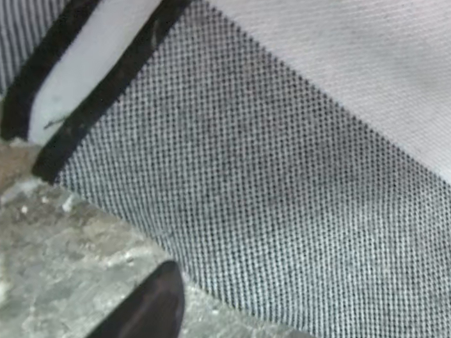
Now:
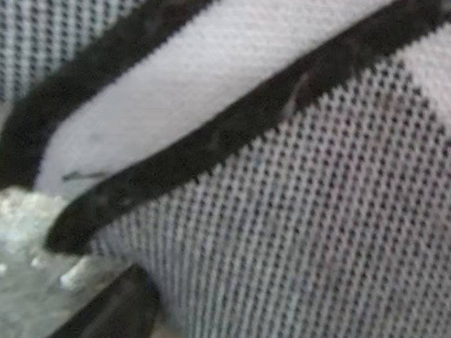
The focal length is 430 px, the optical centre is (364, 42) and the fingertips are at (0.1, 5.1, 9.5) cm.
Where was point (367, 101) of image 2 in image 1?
[192, 24]
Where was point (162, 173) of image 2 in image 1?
[98, 101]
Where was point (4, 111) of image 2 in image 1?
[2, 98]
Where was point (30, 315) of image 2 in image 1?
[49, 236]
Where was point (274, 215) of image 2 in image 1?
[164, 103]
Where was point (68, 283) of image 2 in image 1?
[67, 208]
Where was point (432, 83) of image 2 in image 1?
[219, 3]
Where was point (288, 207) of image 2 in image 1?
[170, 96]
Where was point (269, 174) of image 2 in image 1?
[156, 82]
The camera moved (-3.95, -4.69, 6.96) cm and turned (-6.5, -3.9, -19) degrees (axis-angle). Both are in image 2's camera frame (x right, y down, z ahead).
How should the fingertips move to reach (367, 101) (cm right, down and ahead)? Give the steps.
Match in image 1: (192, 24)
Lens distortion: small
Corrected for the turn = (192, 24) rotated by (6.5, 3.9, 19) degrees = (245, -74)
Shift in y = -74 - 101 = -175 px
Pixels from centre = -74 - 42 = -116 px
Depth = (focal length * move down - pixels from centre * move ahead) / shift = (430 * (-4.69) - (-116) * 6.96) / (-175) = (-2016.7 - (-807.36)) / (-175) = -1209.34 / (-175) = 6.9 cm
Right of the camera = (x - centre x) * depth / focal length = (367 - 364) * 6.9 / 430 = 0.0 cm
Down from the camera = (y - centre y) * depth / focal length = (101 - 42) * 6.9 / 430 = 0.9 cm
Offset = (right, down, depth) - fingertips = (0.0, 0.9, 6.9) - (0.1, 5.1, 9.5) = (-0.1, -4.2, -2.6) cm
Between the fingers? no
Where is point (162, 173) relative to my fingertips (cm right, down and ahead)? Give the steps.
Match in image 1: (98, 101)
Lens distortion: small
Corrected for the turn = (98, 101) rotated by (6.5, 3.9, 19) degrees = (139, -30)
Shift in y = -30 - 173 = -203 px
Pixels from centre = -30 - 42 = -72 px
Depth = (focal length * move down - pixels from centre * move ahead) / shift = (430 * (-4.69) - (-72) * 6.96) / (-203) = (-2016.7 - (-501.12)) / (-203) = -1515.58 / (-203) = 7.5 cm
Right of the camera ~ -3.5 cm
Down from the camera ~ 2.1 cm
Offset = (right, down, depth) - fingertips = (-3.5, 2.1, 7.5) - (0.1, 5.1, 9.5) = (-3.6, -3.0, -2.0) cm
Between the fingers? no
